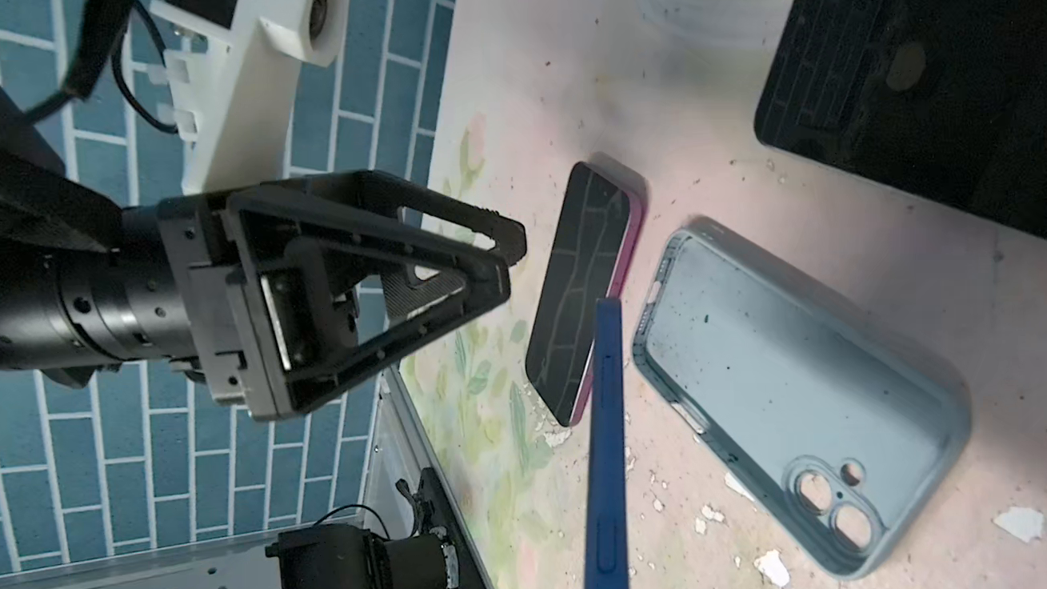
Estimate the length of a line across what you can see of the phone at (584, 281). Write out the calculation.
True size ~ 14.5 cm
Endpoints: (552, 412), (611, 176)
Apparent size = sqrt((611 - 552)**2 + (412 - 176)**2) = 243 px
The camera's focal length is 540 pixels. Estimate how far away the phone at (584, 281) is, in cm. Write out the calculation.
Depth = focal length * true size / apparent size = 540 * 14.5 / 243 = 32.2 cm
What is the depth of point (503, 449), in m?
0.436
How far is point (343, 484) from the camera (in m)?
0.792
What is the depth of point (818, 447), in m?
0.212
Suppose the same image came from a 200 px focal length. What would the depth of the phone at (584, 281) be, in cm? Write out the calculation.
Depth = focal length * true size / apparent size = 200 * 14.5 / 243 = 11.9 cm
